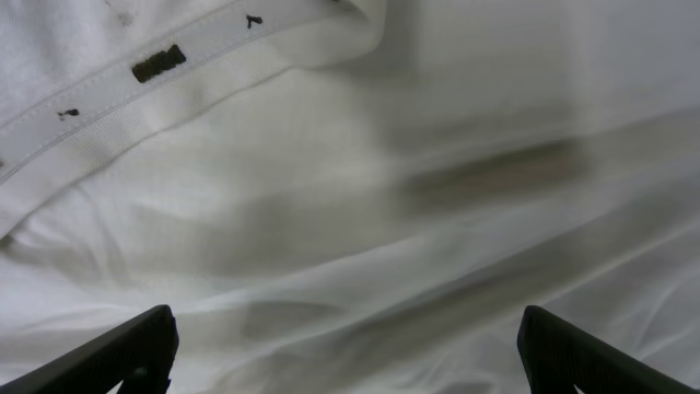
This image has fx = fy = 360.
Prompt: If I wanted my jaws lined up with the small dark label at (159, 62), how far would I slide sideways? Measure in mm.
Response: 52 left

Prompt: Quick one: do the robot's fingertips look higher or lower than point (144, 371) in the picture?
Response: higher

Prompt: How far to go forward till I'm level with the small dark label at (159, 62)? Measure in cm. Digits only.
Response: 3.4

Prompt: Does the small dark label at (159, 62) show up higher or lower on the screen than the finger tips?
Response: higher

